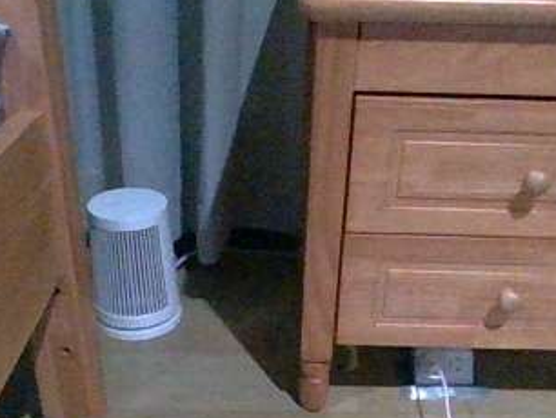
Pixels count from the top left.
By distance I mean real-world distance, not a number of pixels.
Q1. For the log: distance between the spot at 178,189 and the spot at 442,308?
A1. Around 53.6 centimeters, point to point.

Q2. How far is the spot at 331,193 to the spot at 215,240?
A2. 47.8 centimeters or so.

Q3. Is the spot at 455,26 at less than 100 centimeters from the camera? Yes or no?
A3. yes

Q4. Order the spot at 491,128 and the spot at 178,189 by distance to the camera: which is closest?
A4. The spot at 491,128 is in front.

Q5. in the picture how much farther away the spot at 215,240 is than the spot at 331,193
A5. Close to 44.4 centimeters.

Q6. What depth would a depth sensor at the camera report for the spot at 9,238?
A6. It's about 58.4 centimeters away.

